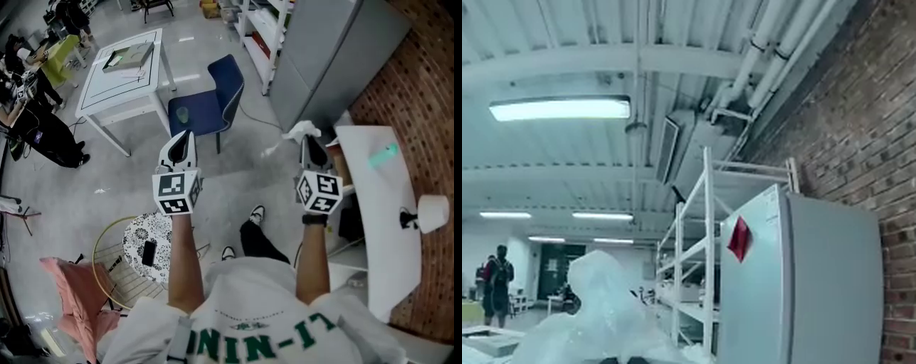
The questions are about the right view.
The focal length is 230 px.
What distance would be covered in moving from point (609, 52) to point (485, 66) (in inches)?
40.75

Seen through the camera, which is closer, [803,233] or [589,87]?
[803,233]

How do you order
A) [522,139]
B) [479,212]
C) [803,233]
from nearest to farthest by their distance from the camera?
[803,233] → [522,139] → [479,212]

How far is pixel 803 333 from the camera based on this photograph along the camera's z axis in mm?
625

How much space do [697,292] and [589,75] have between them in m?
2.13

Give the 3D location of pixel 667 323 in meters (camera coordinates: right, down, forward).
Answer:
(-0.157, 1.352, 1.966)

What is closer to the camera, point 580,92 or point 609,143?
point 580,92

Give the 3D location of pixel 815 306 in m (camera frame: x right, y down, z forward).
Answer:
(0.437, 0.374, 0.673)

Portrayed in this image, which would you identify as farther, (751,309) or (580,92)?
(580,92)

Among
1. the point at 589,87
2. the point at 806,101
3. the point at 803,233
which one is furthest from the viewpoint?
the point at 589,87

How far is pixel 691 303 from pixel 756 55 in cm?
181.3

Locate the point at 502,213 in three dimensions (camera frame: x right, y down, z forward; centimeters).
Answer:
(-323.1, 38.5, 322.5)

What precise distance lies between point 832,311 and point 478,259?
15.957 feet

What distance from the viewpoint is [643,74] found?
1972mm

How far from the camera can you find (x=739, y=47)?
182.4cm

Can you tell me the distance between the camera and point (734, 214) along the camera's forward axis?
1.06 metres

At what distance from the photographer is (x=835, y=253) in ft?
2.54

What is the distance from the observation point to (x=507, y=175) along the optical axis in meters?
2.90

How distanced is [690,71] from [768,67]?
54.5 cm

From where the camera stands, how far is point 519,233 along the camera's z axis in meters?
3.36

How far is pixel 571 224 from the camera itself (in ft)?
12.28

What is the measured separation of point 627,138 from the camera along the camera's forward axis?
2.76 metres

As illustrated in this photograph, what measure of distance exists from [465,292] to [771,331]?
4.87m
